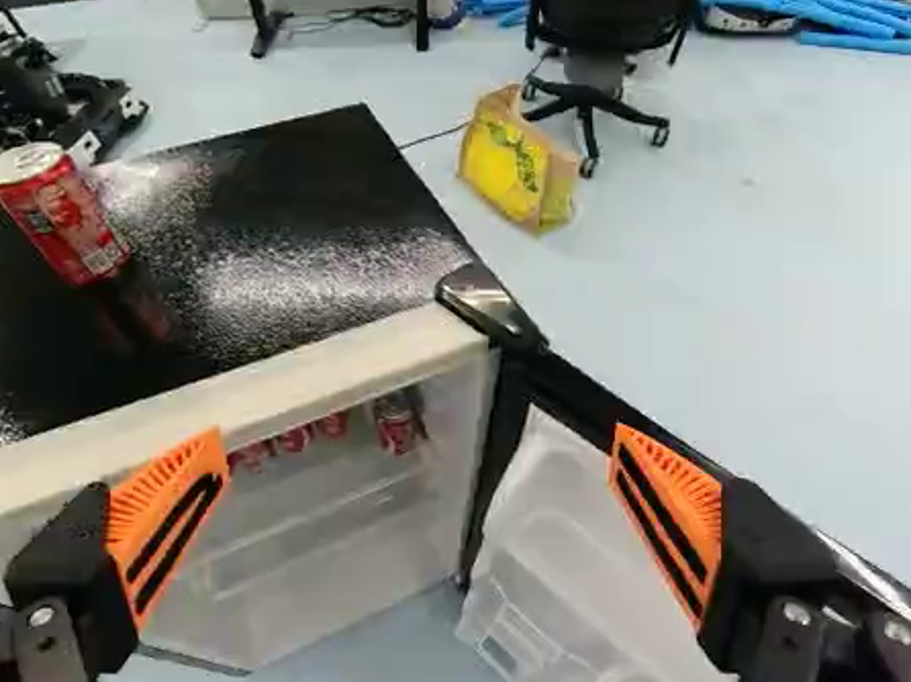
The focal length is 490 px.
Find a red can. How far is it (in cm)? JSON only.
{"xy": [64, 217], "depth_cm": 36.8}
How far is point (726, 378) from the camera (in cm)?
126.5
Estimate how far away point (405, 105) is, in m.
2.216
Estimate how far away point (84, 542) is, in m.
0.120
